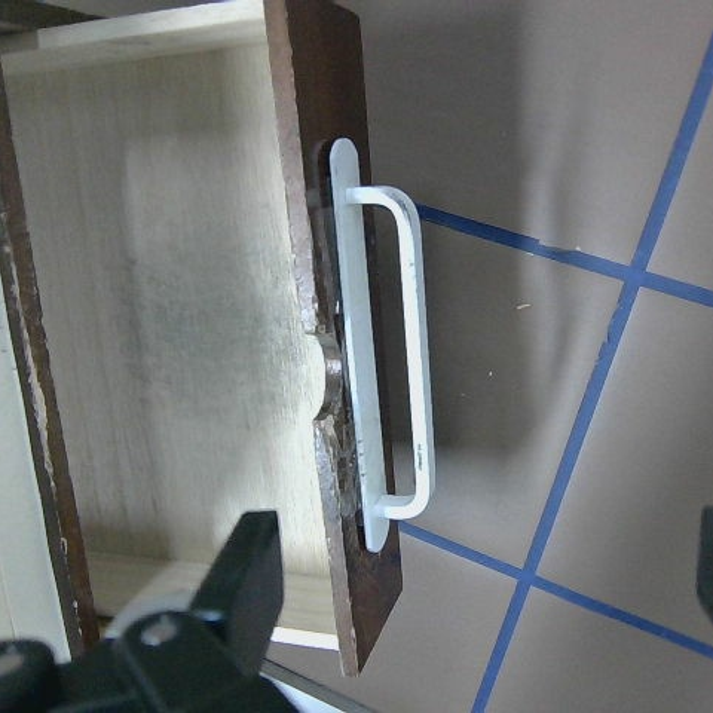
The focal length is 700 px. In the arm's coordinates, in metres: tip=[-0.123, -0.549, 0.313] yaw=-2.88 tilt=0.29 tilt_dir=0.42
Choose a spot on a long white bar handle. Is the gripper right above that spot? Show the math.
Long white bar handle: at (382, 505)
Where the gripper would land: (601, 298)
Offset right in the image: about -0.094 m
Offset up in the image: about -0.085 m
Image right, in the arm's axes = (cos(yaw), sin(yaw)) = (cos(-2.88), sin(-2.88)) = (-0.966, -0.259)
Image up, in the arm's axes = (-sin(yaw), cos(yaw)) = (0.259, -0.966)
Move = offset right * image right + offset up * image up = -0.094 * (-0.966, -0.259) + (-0.085) * (0.259, -0.966) = (0.069, 0.106) m
New position = tip + move = (-0.123, -0.549) + (0.069, 0.106) = (-0.054, -0.443) m
Distance to move = sqrt(0.069^2 + 0.106^2) = 0.126 m
Lined up (within 0.02 m)? 0.126 >= 0.02, so no
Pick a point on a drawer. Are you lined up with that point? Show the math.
Drawer: at (174, 285)
Where the gripper would land: (601, 298)
Offset right in the image: about -0.226 m
Offset up in the image: about 0.021 m
Image right, in the arm's axes = (cos(yaw), sin(yaw)) = (cos(-2.88), sin(-2.88)) = (-0.966, -0.259)
Image up, in the arm's axes = (-sin(yaw), cos(yaw)) = (0.259, -0.966)
Move = offset right * image right + offset up * image up = -0.226 * (-0.966, -0.259) + 0.021 * (0.259, -0.966) = (0.224, 0.038) m
New position = tip + move = (-0.123, -0.549) + (0.224, 0.038) = (0.101, -0.511) m
Distance to move = sqrt(0.224^2 + 0.038^2) = 0.227 m
Lined up (within 0.02 m)? 0.227 >= 0.02, so no
